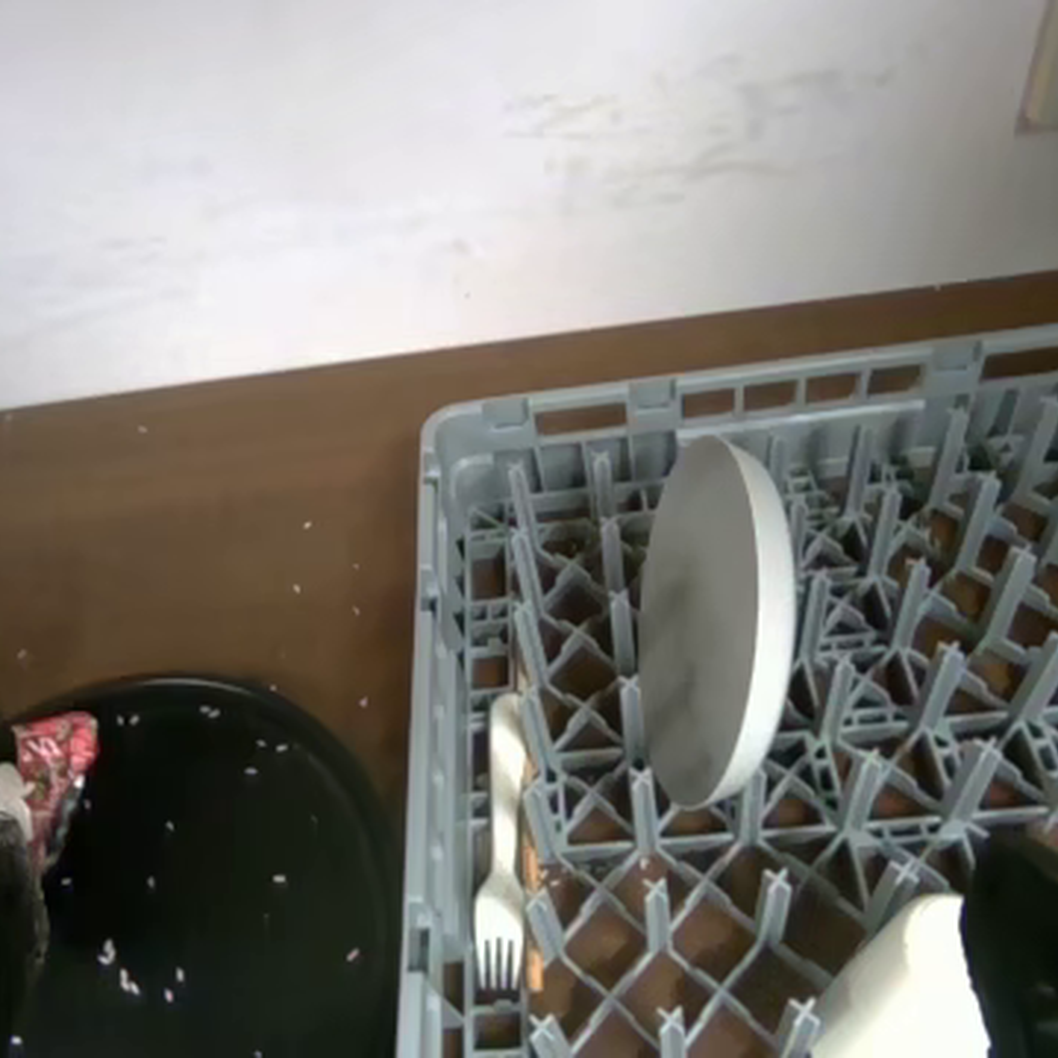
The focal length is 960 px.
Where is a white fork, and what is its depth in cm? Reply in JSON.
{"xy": [501, 894], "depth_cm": 49.6}
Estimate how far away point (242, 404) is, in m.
0.833
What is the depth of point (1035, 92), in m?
0.665
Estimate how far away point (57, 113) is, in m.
0.674
